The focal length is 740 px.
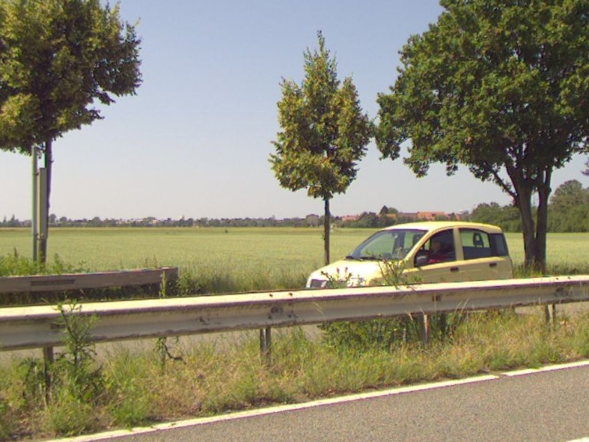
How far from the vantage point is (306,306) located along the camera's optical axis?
700cm

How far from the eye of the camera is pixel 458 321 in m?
8.41

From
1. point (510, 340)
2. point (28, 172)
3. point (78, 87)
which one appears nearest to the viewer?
point (510, 340)

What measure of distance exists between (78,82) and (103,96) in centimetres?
85

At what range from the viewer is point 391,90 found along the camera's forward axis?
98.4 ft

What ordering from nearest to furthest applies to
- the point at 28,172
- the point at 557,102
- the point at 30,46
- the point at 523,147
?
1. the point at 28,172
2. the point at 30,46
3. the point at 523,147
4. the point at 557,102

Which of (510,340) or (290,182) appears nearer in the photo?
(510,340)

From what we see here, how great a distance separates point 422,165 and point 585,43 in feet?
23.6

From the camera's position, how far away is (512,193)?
31277mm

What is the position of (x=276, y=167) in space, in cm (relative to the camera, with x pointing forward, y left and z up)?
(2595, 66, 181)

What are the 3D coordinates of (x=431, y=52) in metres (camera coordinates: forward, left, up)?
(30.65, -5.59, 6.70)

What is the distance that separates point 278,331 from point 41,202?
9.26 m

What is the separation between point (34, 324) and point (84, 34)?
15708 millimetres

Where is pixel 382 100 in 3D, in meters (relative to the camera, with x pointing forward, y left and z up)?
(30.84, -3.59, 4.84)

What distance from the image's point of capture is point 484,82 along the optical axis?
90.0 ft

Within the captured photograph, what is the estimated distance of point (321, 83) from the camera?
85.5ft

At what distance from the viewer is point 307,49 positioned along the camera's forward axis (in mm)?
26051

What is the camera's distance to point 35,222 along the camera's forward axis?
15.3 metres

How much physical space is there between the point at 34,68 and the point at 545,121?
18.7 m

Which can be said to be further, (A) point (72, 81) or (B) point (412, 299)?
(A) point (72, 81)

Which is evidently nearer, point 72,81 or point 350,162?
point 72,81

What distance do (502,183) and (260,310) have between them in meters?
26.3

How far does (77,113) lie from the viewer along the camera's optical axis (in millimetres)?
19229
